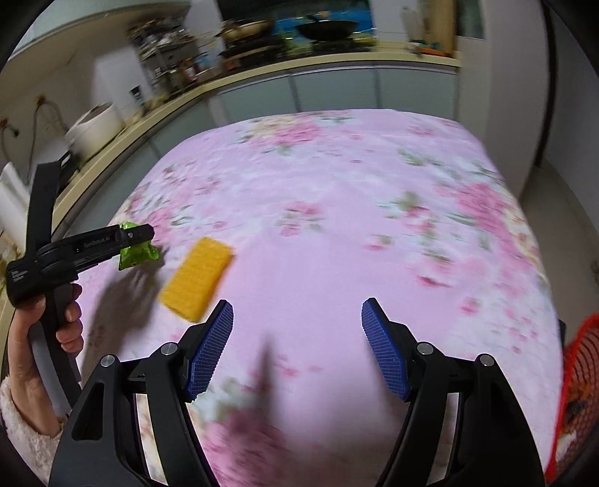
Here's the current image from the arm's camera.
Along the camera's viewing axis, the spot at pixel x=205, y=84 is 86 centimetres out.
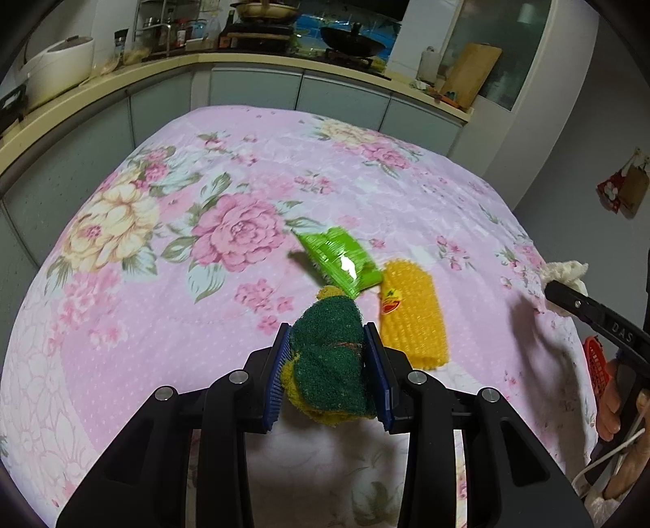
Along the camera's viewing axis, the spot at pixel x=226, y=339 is 14 centimetres out.
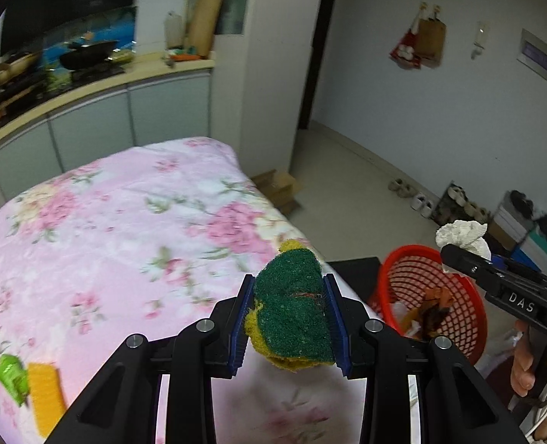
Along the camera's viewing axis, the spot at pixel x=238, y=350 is 7 centimetres out.
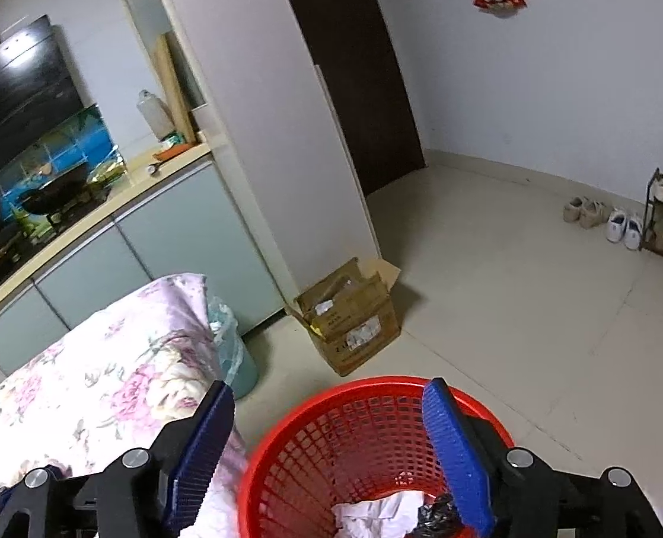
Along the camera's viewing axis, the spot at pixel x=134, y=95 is 134 centimetres out.
